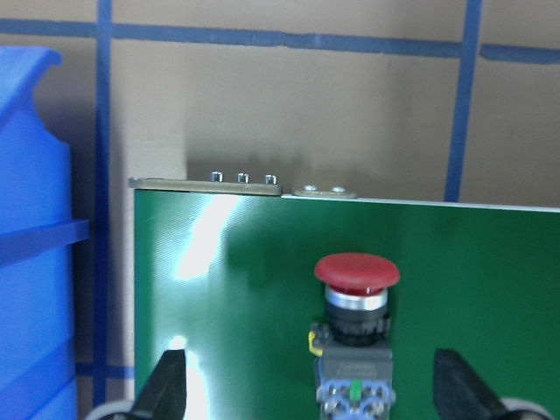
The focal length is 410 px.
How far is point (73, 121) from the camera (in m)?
0.278
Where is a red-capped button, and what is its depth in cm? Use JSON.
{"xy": [353, 273], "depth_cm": 20.2}
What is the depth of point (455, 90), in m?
0.265
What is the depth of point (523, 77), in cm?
26.2
